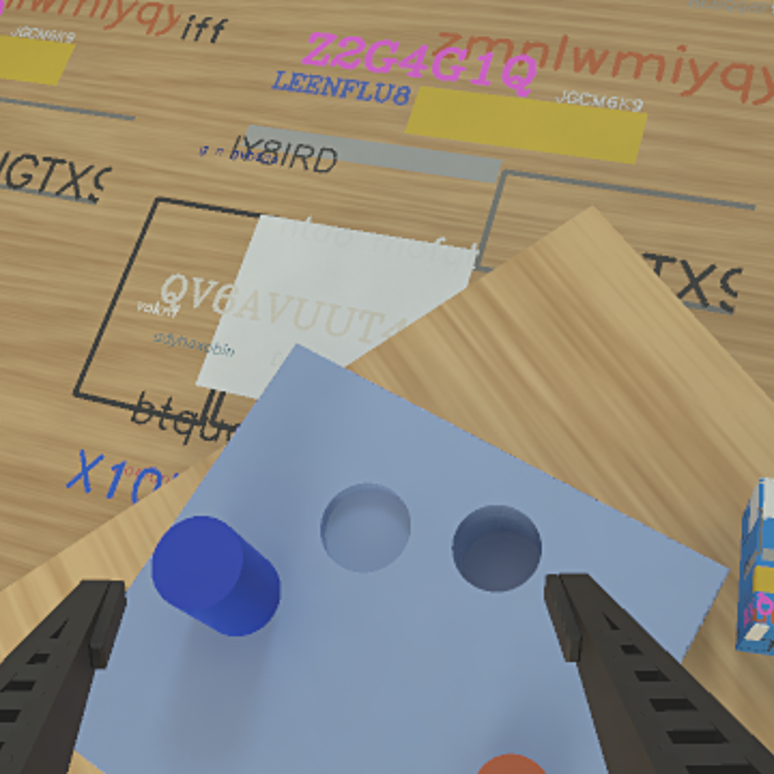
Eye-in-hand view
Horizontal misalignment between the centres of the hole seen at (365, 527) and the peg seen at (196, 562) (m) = 0.05
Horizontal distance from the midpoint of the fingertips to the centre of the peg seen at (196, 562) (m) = 0.08
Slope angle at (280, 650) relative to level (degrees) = 0
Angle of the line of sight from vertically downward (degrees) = 25
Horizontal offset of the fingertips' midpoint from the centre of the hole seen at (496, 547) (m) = 0.05
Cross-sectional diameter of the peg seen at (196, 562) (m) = 0.03
